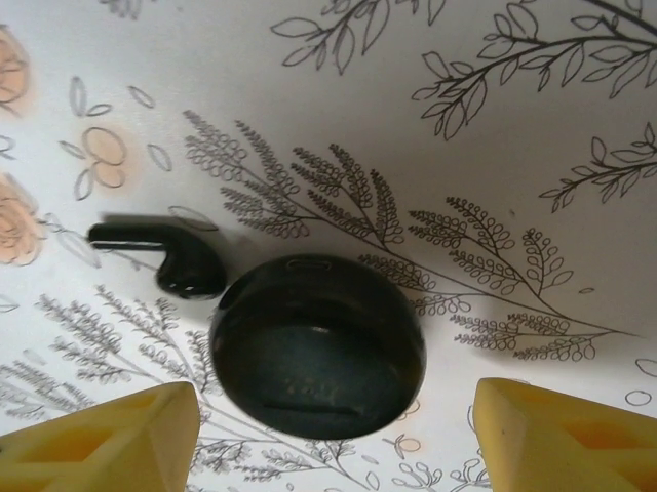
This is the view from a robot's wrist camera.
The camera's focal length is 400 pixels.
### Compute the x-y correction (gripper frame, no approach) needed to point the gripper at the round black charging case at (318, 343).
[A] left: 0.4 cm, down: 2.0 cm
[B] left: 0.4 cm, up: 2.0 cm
[B]

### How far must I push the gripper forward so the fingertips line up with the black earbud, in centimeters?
1.0 cm

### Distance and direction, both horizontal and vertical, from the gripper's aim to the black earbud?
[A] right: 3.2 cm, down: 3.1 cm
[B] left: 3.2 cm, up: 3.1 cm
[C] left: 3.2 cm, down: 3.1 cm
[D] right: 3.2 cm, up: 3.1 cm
[B]

